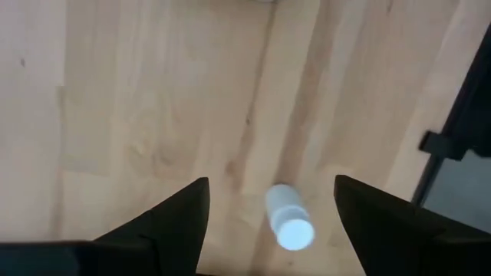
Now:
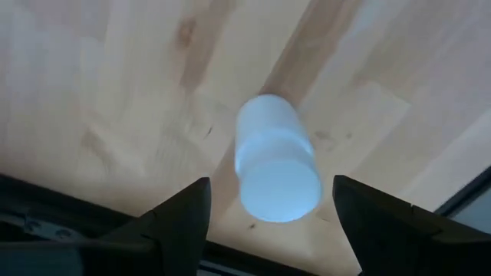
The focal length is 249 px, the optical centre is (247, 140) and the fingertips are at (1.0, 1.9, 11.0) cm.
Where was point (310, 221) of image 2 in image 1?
[325, 249]
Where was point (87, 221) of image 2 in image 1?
out of view
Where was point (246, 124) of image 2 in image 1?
[271, 204]
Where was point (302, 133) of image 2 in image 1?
[300, 201]
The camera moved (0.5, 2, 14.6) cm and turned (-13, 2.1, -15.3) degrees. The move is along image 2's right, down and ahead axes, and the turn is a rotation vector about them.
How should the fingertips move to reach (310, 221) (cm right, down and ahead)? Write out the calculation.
Same point in image 1: (325, 249)
Lens distortion: small
Without the rotation = (325, 249) rotated by (13, -2.1, 15.3) degrees = (288, 200)
Shift in x = 288 - 310 = -22 px
Pixels from centre = 288 - 247 = 41 px
Depth = (focal length * move right - pixels from centre * move ahead) / shift = (249 * 0.5 - 41 * 14.6) / (-22) = (124.5 - 598.6) / (-22) = -474.1 / (-22) = 21.6 cm
Right of the camera = (x - centre x) * depth / focal length = (310 - 247) * 21.6 / 249 = 5.5 cm
Down from the camera = (y - centre y) * depth / focal length = (221 - 140) * 21.6 / 249 = 7.0 cm
From the fingertips = (right, down, depth) - fingertips = (5.5, 7.0, 21.6) - (1.0, 1.9, 11.0) = (4.5, 5.1, 10.6) cm
If I closed now, would that point be between the fingertips? no
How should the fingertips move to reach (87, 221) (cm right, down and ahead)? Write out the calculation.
Same point in image 1: out of view, so can't triangulate
Depth by eye: about 18.8 cm
Right of the camera = (x - centre x) * depth / focal length = (87 - 247) * 18.8 / 249 = -12.1 cm
Down from the camera = (y - centre y) * depth / focal length = (221 - 140) * 18.8 / 249 = 6.1 cm
From the fingertips = (right, down, depth) - fingertips = (-12.1, 6.1, 18.8) - (1.0, 1.9, 11.0) = (-13.1, 4.2, 7.8) cm
If I closed now, would that point be between the fingertips? no
